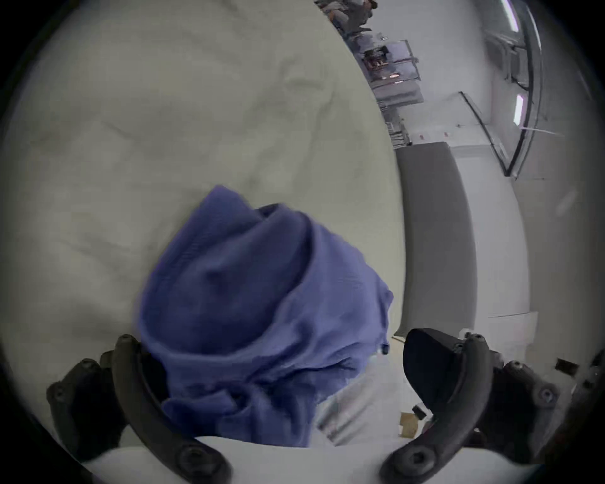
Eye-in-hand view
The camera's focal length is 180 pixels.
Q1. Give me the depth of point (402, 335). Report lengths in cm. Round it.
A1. About 86 centimeters

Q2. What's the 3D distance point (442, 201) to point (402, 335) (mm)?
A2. About 894 millimeters

